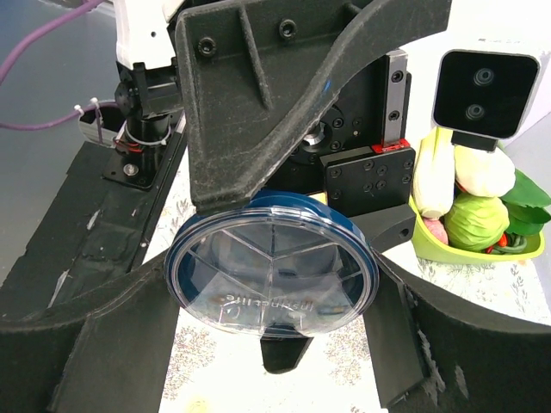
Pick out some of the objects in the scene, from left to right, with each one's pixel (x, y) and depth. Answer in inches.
- yellow-green basket: [426, 246]; 20.5 in
- pink vegetable: [435, 226]; 20.7 in
- green cabbage: [473, 223]; 19.9 in
- white round vegetable: [480, 173]; 19.3 in
- green leafy vegetable: [516, 226]; 22.7 in
- green leafy vegetable: [525, 192]; 22.0 in
- green leafy vegetable: [526, 214]; 21.9 in

